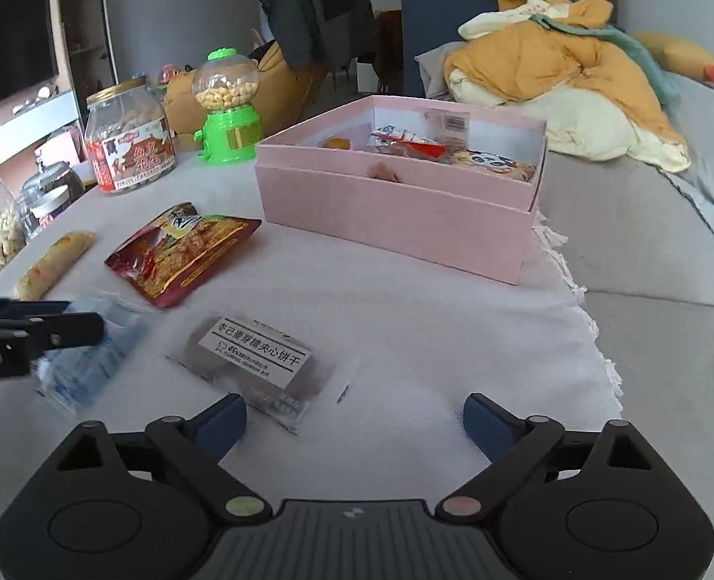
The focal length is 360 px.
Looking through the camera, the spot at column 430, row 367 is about 17 cm away.
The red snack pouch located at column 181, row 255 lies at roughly 25 cm from the camera.
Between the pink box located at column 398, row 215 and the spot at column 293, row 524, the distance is 20 cm.
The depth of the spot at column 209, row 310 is 21 cm.
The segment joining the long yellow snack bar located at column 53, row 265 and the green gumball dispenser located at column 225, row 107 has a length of 27 cm.
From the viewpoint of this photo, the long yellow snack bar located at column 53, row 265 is 25 cm away.
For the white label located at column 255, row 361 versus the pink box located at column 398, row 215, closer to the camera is the white label.
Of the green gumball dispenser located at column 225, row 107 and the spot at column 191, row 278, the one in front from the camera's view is the spot at column 191, row 278.
